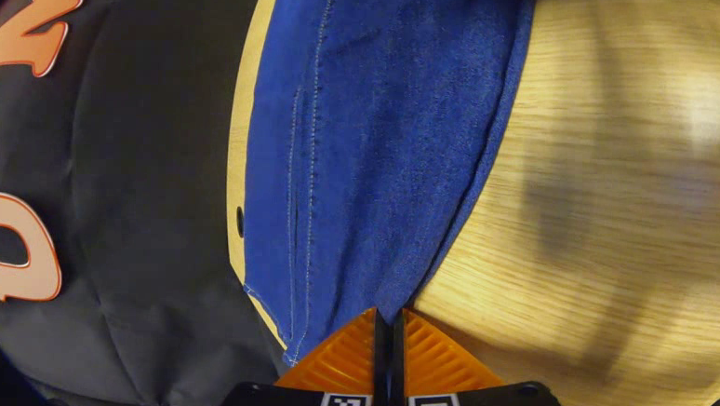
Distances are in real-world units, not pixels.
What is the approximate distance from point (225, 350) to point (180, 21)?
0.821m

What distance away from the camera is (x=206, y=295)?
1.998ft

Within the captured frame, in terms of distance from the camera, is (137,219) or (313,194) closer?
(313,194)

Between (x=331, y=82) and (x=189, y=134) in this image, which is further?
(x=189, y=134)

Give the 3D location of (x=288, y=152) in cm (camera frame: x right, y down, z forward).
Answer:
(-6.8, -5.3, 27.1)

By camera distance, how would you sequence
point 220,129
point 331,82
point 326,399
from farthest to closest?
point 220,129, point 331,82, point 326,399

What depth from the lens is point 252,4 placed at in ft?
1.634

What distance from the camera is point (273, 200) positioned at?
1.029 ft

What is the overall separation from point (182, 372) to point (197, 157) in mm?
571

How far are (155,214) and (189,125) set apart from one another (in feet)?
0.703

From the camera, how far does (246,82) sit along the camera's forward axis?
19.19 inches

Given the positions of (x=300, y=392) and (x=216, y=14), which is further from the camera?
(x=216, y=14)

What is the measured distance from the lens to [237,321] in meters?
0.628

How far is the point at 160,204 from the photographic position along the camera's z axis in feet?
1.660

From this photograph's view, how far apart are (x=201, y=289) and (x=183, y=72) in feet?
1.756

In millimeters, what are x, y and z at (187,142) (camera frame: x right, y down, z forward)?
(-353, -131, 520)

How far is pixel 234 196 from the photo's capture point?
545mm

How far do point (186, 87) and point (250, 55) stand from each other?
0.150 metres

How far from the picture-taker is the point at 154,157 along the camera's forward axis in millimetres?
472

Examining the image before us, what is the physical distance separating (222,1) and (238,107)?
28.9 cm

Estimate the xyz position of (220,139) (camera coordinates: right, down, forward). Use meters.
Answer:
(-0.301, -0.149, 0.576)

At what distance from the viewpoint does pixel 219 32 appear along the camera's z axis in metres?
0.476

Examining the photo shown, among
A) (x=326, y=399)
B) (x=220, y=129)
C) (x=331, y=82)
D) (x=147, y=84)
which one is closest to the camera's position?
(x=326, y=399)
